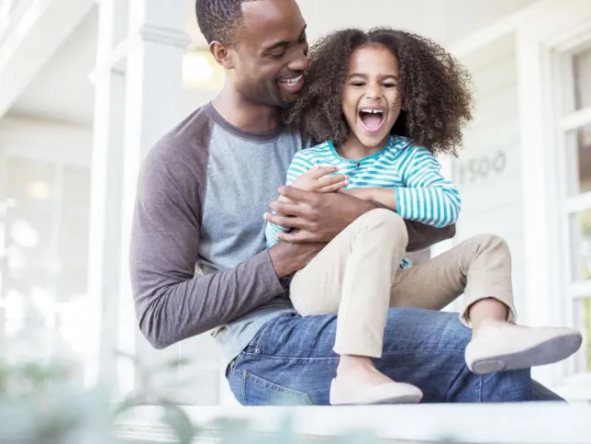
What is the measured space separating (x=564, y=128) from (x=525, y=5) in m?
0.58

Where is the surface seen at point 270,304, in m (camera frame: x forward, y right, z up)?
(1.60, -0.05, -0.16)

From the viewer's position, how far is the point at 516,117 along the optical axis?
4.05 meters

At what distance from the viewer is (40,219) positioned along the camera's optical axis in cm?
584

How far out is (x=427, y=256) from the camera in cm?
326

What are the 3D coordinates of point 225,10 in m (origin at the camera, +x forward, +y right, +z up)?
(1.66, -0.14, 0.42)

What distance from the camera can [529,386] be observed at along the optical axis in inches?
51.5

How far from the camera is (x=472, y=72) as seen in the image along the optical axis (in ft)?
13.9

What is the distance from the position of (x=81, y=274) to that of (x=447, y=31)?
3186 mm

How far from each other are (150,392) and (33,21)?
390 centimetres

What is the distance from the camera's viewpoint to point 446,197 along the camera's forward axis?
1.49 m

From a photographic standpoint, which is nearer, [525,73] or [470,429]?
[470,429]

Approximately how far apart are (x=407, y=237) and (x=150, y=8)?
4.78 ft

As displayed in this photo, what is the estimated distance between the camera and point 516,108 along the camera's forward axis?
4.05 meters

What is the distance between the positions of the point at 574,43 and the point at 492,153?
0.81 m

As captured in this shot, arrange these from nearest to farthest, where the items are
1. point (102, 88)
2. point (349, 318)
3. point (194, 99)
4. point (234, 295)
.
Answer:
point (349, 318), point (234, 295), point (102, 88), point (194, 99)

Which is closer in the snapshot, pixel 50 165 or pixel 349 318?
pixel 349 318

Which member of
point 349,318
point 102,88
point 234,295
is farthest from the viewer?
point 102,88

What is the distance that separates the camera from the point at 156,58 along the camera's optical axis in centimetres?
247

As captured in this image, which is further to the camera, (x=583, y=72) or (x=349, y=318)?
(x=583, y=72)

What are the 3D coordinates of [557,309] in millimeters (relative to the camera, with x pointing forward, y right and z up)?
(3425, 1082, -360)

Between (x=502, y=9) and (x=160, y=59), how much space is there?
1904 mm

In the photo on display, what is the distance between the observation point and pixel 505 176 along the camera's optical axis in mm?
4056
